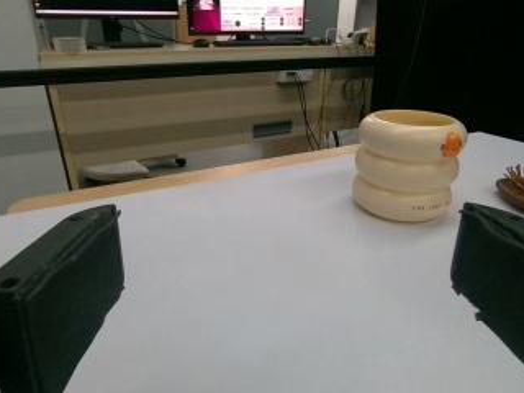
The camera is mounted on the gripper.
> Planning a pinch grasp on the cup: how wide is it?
about 9.8 cm
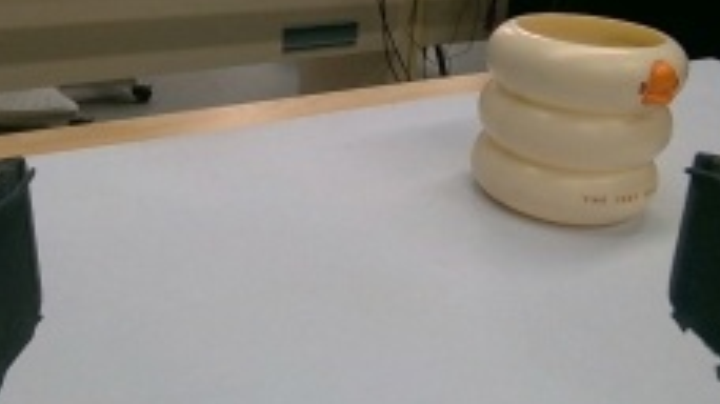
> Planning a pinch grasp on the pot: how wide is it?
about 10.0 cm
